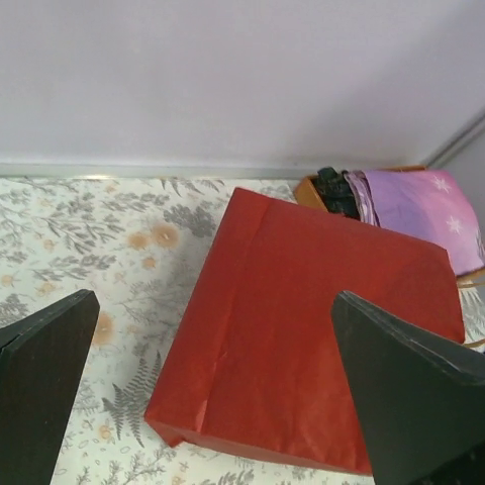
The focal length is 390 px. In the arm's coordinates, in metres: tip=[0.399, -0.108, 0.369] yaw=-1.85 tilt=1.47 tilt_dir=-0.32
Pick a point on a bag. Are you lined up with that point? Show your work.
Bag: at (301, 323)
Spot straight below the gripper: (97, 434)
Error right in the image ≈ 0.153 m
Error up in the image ≈ 0.081 m
Image right, in the arm's axes = (cos(yaw), sin(yaw)) = (cos(-1.85), sin(-1.85)) = (-0.276, -0.961)
Image up, in the arm's axes = (-sin(yaw), cos(yaw)) = (0.961, -0.276)
Move = error right · image right + error up · image up = 0.153 · (-0.276, -0.961) + 0.081 · (0.961, -0.276) = (0.036, -0.169) m
Target = tip + move = (0.399, -0.108) + (0.036, -0.169) = (0.435, -0.277) m
Distance to move = √(0.036² + (-0.169)²) = 0.173 m
Lined up (within 0.02 m)? 0.173 ≥ 0.02, so no
